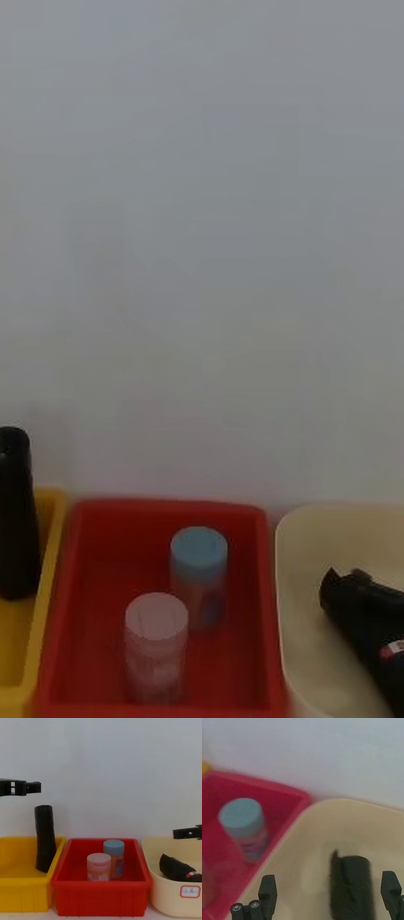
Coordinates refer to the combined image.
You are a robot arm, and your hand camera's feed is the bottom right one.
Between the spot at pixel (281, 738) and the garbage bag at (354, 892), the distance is twenty centimetres.
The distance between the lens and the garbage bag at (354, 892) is twenty-six centimetres.
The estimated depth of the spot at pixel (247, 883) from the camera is twenty-four centimetres.
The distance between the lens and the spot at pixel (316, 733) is twenty-eight centimetres.
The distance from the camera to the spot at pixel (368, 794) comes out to thirty centimetres.
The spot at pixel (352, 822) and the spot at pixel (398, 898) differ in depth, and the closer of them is the spot at pixel (398, 898).
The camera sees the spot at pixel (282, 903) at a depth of thirty centimetres.
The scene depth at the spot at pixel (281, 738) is thirty-one centimetres.
